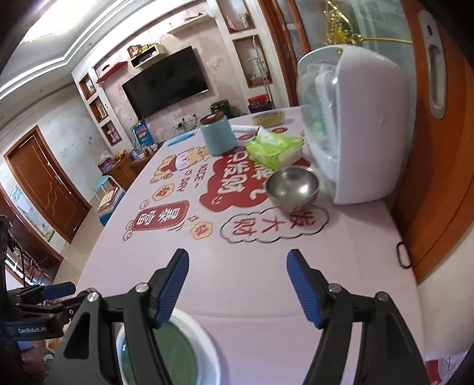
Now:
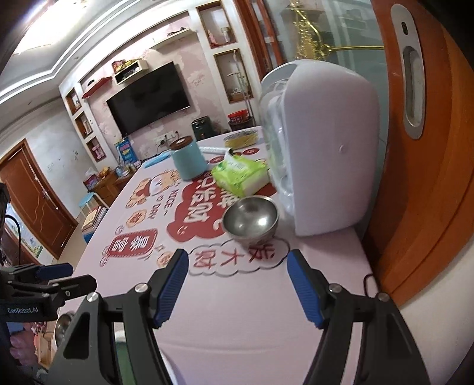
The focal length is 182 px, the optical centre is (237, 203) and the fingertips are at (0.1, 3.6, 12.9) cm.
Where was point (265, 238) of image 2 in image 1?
[307, 204]
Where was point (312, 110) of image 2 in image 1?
[360, 86]
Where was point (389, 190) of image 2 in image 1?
[418, 163]
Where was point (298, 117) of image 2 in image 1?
[349, 91]
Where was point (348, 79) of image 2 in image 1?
[386, 64]
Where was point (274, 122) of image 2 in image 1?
[322, 97]
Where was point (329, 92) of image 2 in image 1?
[373, 73]
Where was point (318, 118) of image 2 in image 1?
[365, 94]
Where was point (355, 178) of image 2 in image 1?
[391, 150]
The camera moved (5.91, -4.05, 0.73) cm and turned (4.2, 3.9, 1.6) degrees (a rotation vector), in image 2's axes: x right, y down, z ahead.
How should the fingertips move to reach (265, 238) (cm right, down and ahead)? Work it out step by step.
In image 1: (307, 204)
Lens distortion: too large to triangulate
Depth by eye ~ 31.5 cm
Right of the camera = (x - centre x) * depth / focal length = (265 - 237) * 31.5 / 182 = 4.8 cm
Down from the camera = (y - centre y) * depth / focal length = (238 - 203) * 31.5 / 182 = 6.1 cm
From the fingertips = (right, down, depth) - fingertips = (4.8, 6.1, 31.5) - (0.1, 3.6, 12.9) = (4.7, 2.5, 18.6) cm
Between the fingers? no
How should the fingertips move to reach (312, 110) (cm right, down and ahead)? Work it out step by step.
In image 1: (360, 86)
Lens distortion: too large to triangulate
Depth by eye ~ 16.4 cm
Right of the camera ~ 8.0 cm
Down from the camera ~ -10.0 cm
From the fingertips = (right, down, depth) - fingertips = (8.0, -10.0, 16.4) - (0.1, 3.6, 12.9) = (7.9, -13.6, 3.5) cm
Between the fingers? no
